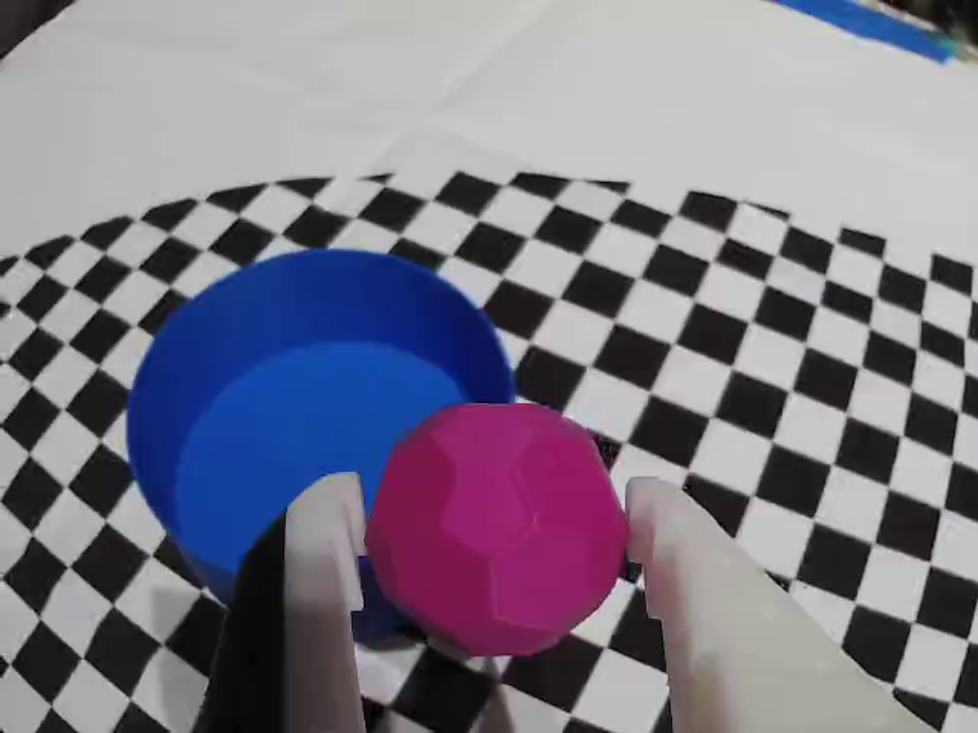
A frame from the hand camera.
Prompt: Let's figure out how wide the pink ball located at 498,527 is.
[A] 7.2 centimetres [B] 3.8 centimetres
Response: B

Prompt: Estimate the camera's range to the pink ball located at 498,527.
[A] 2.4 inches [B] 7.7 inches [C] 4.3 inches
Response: C

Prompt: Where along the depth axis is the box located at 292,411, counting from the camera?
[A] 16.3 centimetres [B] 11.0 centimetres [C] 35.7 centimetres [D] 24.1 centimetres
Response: D

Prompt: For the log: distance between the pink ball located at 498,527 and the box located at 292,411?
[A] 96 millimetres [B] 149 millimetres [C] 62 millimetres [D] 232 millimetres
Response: B

